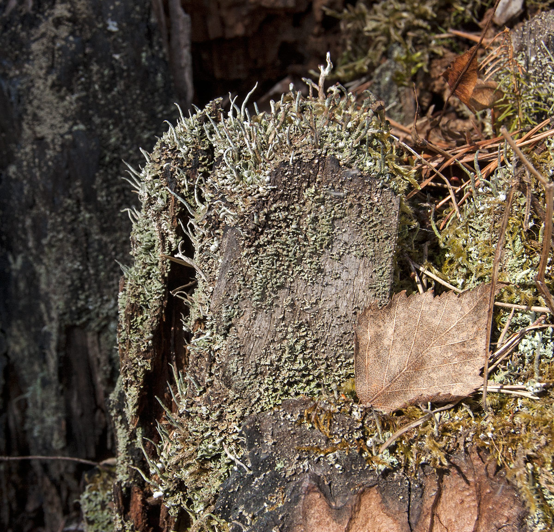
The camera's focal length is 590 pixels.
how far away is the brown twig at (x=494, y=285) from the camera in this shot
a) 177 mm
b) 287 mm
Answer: a
